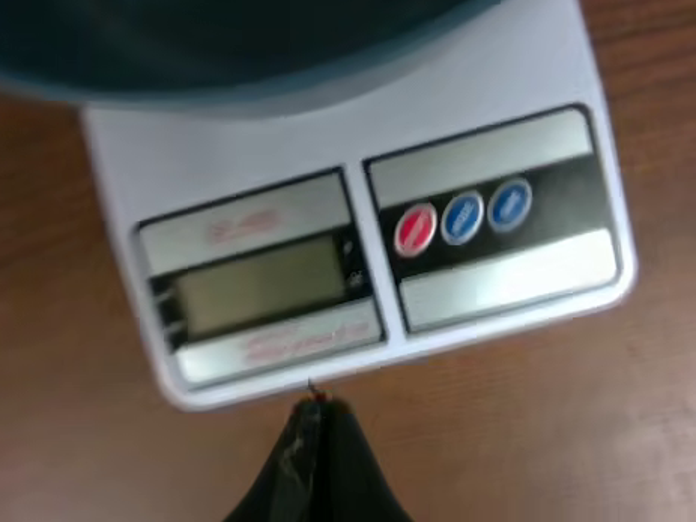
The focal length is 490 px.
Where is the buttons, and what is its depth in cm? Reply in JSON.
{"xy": [463, 218], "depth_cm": 14.7}
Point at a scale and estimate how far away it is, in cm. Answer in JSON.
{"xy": [483, 274], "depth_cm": 14.9}
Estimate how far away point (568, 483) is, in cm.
16.3
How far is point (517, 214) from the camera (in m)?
0.146
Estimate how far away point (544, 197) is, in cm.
14.5
